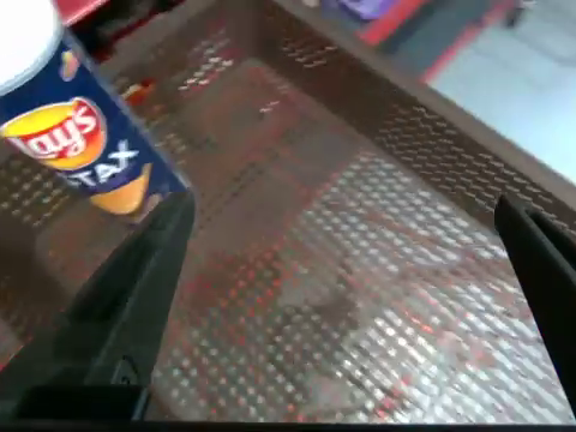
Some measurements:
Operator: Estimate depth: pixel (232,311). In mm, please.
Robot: 351 millimeters.
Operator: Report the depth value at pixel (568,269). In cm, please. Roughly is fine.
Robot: 8 centimeters.
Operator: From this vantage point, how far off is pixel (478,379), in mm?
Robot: 314 millimeters or so.
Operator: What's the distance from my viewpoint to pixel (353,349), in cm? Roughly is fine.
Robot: Roughly 33 centimeters from the viewpoint.
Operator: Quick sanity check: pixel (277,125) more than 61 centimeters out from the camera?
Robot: no
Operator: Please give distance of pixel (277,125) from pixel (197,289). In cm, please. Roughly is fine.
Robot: It comes to 18 centimeters.
